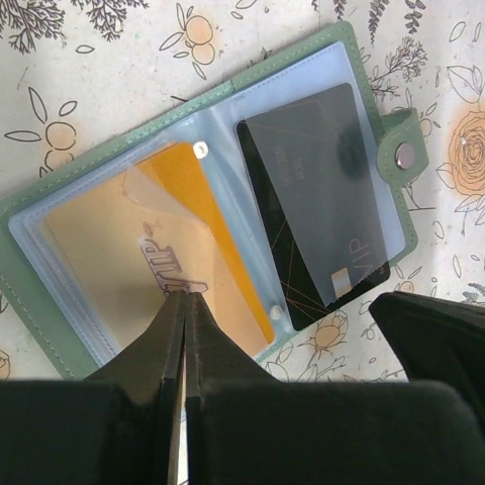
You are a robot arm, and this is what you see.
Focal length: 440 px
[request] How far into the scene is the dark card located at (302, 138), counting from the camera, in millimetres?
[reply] 161
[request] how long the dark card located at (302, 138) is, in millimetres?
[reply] 84
